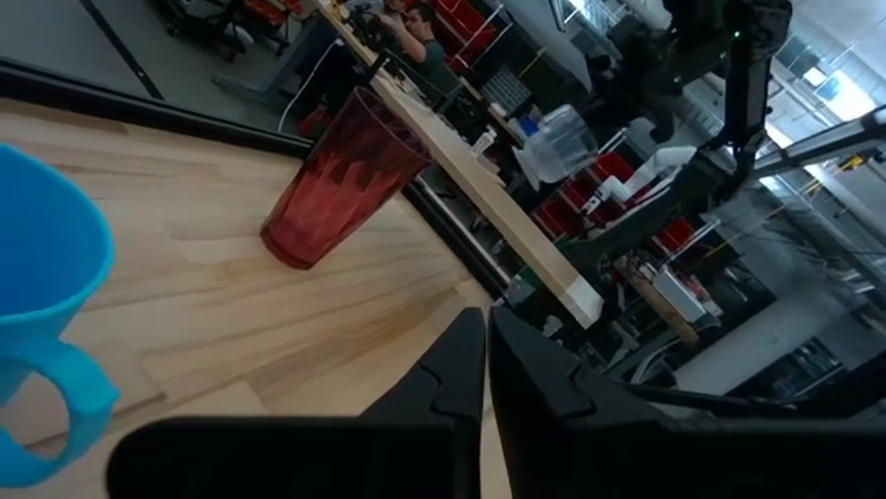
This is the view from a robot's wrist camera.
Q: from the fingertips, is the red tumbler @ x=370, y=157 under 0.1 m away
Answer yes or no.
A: no
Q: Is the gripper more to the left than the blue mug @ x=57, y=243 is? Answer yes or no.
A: no
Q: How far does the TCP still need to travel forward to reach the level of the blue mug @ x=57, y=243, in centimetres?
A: about 7.1 cm
